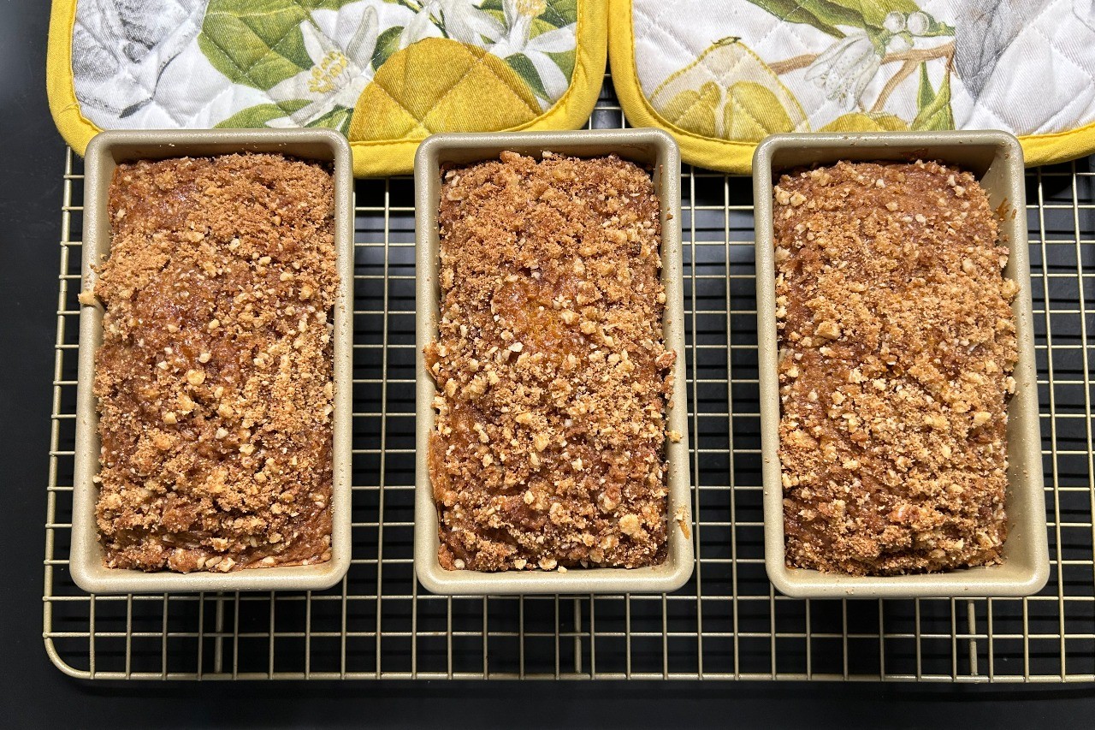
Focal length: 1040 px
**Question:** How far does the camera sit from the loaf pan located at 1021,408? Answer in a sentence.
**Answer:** From the viewpoint of this photo, the loaf pan located at 1021,408 is 342 mm away.

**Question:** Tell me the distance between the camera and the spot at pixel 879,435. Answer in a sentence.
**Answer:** In this image, the depth of the spot at pixel 879,435 is roughly 335 mm.

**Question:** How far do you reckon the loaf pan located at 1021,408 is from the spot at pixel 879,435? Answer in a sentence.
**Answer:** distance from the loaf pan located at 1021,408 to the spot at pixel 879,435 is roughly 50 mm

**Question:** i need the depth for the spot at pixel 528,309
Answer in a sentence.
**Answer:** The spot at pixel 528,309 appears at a camera distance of 345 mm.

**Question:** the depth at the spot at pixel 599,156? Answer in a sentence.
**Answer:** From the viewpoint of this photo, the spot at pixel 599,156 is 363 mm away.

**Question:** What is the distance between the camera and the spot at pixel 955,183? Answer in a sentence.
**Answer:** The camera's distance to the spot at pixel 955,183 comes out to 354 mm.

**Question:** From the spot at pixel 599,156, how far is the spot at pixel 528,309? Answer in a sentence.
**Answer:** The distance from the spot at pixel 599,156 to the spot at pixel 528,309 is 62 mm.

